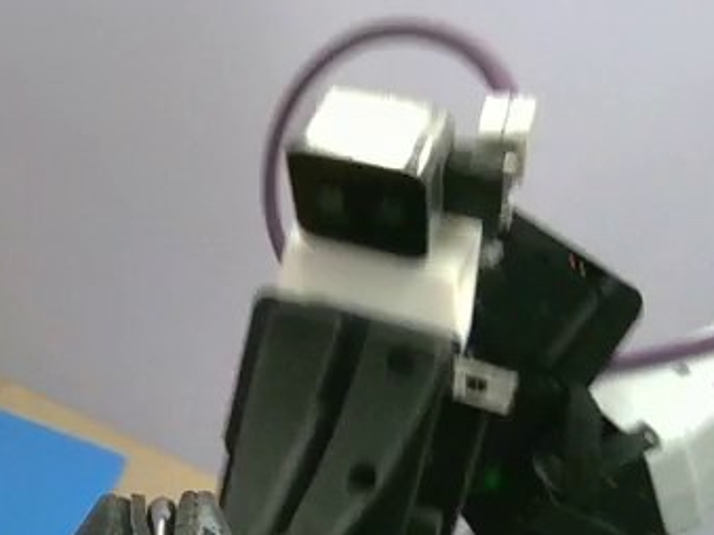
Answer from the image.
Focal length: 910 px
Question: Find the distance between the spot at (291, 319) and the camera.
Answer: 0.256 m.

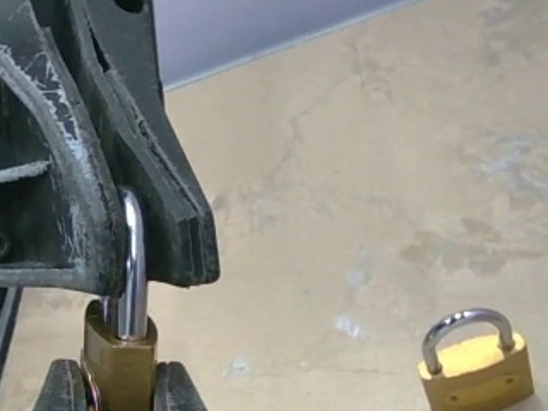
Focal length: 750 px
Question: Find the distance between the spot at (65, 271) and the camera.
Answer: 0.154 m.

